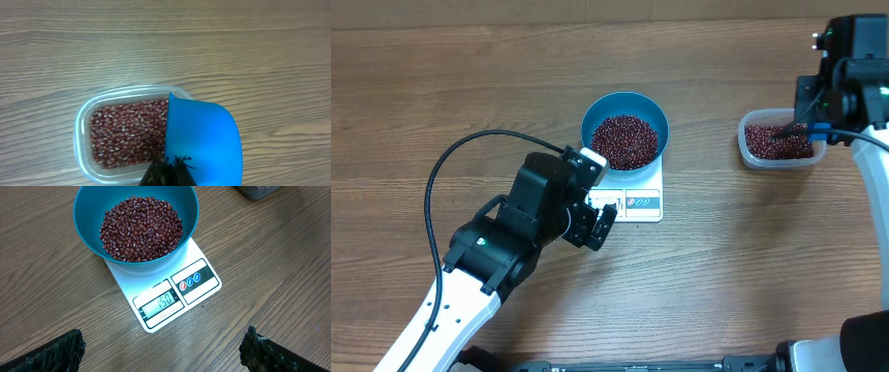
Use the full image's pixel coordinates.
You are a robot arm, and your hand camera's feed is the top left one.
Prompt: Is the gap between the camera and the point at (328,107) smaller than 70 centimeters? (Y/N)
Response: Y

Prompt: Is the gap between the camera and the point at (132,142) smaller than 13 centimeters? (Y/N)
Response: N

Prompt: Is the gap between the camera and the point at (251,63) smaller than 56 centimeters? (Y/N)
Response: Y

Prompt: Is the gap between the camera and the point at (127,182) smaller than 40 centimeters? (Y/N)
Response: Y

